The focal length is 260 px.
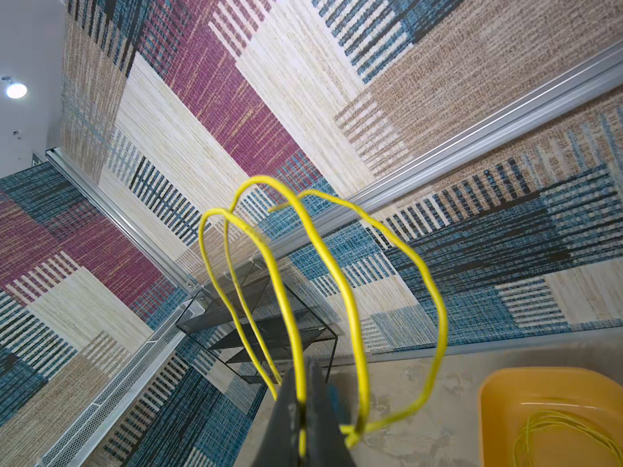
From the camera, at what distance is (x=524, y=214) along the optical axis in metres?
0.41

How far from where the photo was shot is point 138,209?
0.74m

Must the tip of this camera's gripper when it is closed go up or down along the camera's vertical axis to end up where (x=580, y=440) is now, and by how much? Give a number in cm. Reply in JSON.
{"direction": "down", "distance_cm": 20.6}

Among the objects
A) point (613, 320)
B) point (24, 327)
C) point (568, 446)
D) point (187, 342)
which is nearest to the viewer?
point (568, 446)

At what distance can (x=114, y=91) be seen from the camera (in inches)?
20.36

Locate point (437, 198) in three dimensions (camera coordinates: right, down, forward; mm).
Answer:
(206, -54, 439)

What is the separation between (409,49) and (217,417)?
98.9 cm

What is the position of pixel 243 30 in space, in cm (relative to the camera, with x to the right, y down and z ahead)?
(-9.9, -27.6, 37.6)

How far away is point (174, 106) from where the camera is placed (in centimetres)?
49.0

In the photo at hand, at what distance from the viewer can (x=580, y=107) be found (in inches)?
12.56

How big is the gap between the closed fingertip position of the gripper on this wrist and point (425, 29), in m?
0.38

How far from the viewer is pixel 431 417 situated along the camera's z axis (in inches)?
19.70

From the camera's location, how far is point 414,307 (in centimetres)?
59.0

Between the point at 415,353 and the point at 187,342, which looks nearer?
the point at 415,353

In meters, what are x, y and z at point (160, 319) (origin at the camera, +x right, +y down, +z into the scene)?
(-0.467, 0.249, 0.798)

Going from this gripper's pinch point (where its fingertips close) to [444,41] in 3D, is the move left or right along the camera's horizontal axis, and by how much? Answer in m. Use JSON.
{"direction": "right", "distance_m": 0.162}

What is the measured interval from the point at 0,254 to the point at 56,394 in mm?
336

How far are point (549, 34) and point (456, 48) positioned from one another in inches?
3.40

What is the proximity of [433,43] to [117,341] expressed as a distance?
3.033 ft

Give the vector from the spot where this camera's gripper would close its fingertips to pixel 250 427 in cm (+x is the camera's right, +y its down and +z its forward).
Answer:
(-18.3, 50.7, 71.3)

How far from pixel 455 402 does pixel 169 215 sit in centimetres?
76.4

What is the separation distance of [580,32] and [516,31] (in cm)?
5.8

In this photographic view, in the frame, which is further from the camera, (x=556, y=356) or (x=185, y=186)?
(x=185, y=186)

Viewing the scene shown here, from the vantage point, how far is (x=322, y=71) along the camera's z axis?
37.7 cm

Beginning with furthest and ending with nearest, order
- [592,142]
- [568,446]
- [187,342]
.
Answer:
[187,342] → [568,446] → [592,142]

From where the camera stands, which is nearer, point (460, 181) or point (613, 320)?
point (460, 181)

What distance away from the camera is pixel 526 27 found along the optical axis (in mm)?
291
